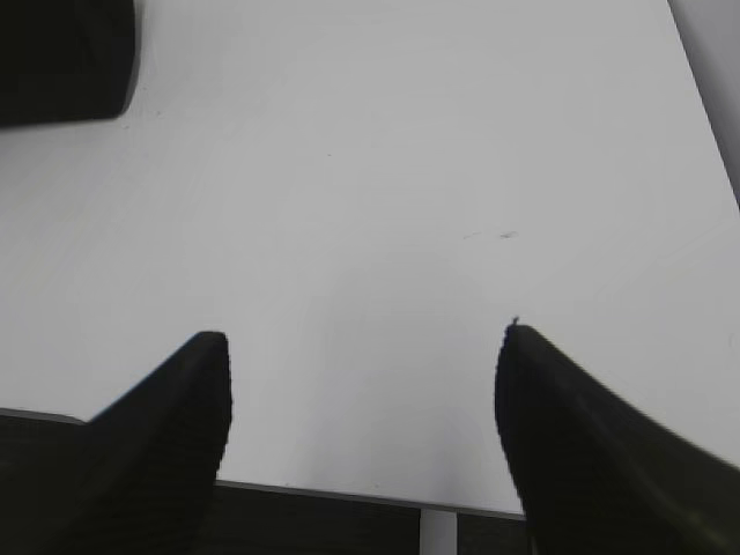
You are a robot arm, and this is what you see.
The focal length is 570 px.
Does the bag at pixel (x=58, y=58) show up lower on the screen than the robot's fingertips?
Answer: no
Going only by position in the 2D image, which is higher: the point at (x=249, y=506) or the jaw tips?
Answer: the jaw tips
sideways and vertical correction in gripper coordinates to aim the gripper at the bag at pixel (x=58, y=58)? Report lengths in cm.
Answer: left: 19.7 / up: 3.6
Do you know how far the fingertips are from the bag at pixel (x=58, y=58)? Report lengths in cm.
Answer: 36.2
